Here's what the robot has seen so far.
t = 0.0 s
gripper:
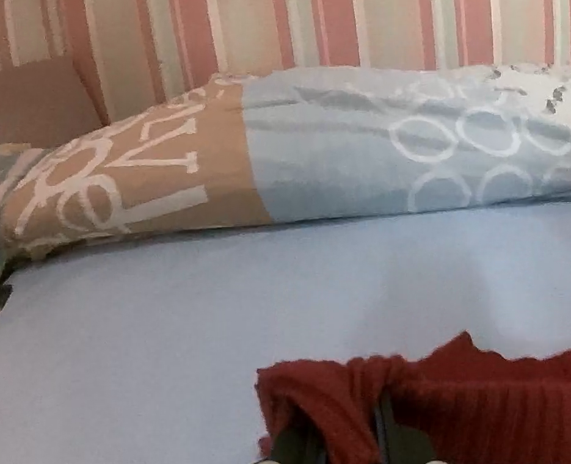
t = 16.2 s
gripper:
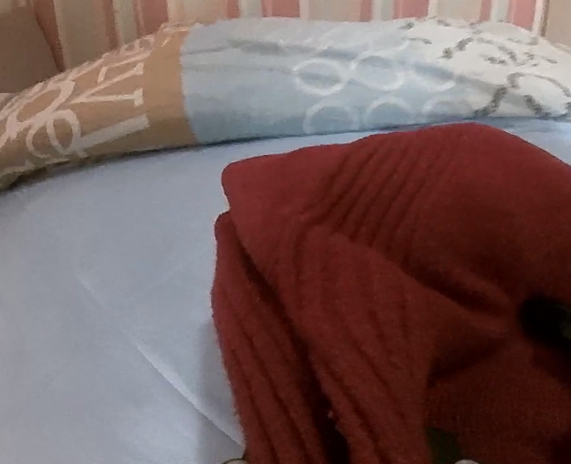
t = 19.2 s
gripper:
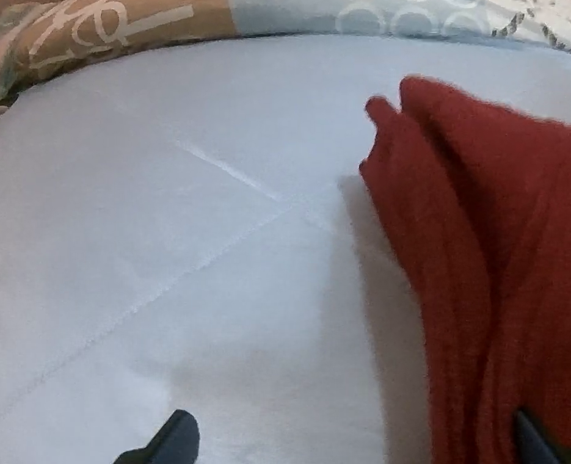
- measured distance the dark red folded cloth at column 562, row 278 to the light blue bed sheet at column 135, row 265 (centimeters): 22.7
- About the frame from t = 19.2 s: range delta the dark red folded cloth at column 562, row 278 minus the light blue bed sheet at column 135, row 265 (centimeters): -11.1
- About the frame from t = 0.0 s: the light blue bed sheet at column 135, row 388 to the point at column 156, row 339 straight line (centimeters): 6.8
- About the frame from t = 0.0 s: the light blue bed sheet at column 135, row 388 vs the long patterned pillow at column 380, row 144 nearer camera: light blue bed sheet
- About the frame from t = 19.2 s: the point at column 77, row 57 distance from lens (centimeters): 72.5
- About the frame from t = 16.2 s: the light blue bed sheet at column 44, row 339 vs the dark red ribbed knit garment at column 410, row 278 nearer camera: dark red ribbed knit garment
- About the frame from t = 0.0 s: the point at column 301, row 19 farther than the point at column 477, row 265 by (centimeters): 89.3
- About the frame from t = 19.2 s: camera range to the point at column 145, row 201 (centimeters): 27.6
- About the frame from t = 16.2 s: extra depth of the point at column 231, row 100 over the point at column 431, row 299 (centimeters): 50.5
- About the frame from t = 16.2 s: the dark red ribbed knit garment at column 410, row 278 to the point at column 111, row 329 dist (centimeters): 31.9
